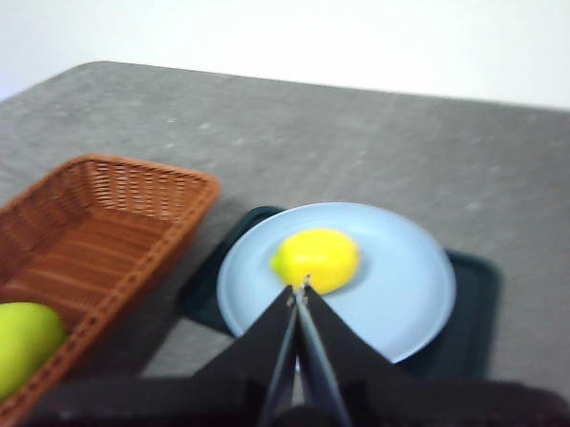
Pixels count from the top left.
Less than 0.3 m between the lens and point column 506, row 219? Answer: No
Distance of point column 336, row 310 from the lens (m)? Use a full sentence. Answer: Measured from the camera, point column 336, row 310 is 0.362 m away.
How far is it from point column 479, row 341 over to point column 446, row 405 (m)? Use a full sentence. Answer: The segment joining point column 479, row 341 and point column 446, row 405 has a length of 0.316 m.
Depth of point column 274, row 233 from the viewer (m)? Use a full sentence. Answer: Relative to the camera, point column 274, row 233 sits at a depth of 0.422 m.
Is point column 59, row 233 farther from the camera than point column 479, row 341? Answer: Yes
